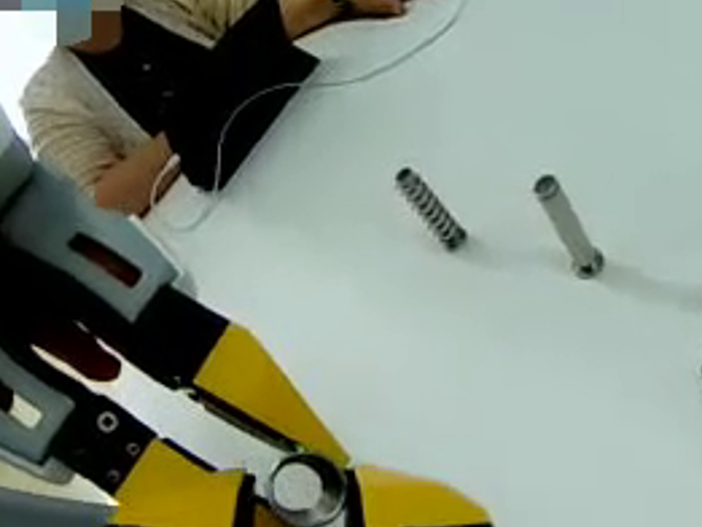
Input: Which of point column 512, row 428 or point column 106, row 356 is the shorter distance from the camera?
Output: point column 106, row 356
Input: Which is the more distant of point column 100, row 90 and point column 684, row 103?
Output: point column 100, row 90
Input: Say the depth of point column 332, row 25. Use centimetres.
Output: 78.1 cm
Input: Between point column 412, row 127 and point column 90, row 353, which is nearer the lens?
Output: point column 90, row 353
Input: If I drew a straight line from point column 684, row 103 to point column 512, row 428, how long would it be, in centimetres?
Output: 20.2 cm
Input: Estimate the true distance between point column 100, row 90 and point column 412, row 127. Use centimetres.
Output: 51.1 cm
